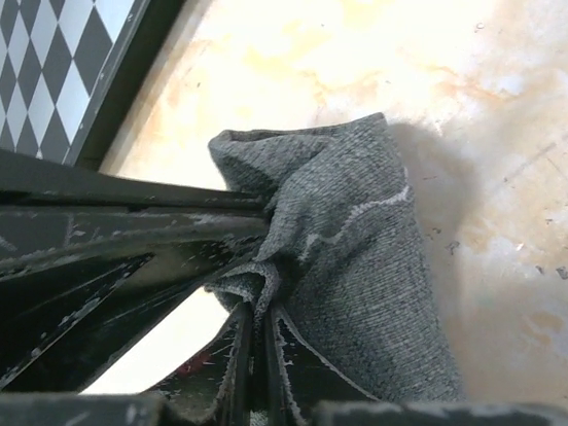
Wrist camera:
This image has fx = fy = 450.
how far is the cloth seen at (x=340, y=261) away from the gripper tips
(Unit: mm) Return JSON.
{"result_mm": 38}
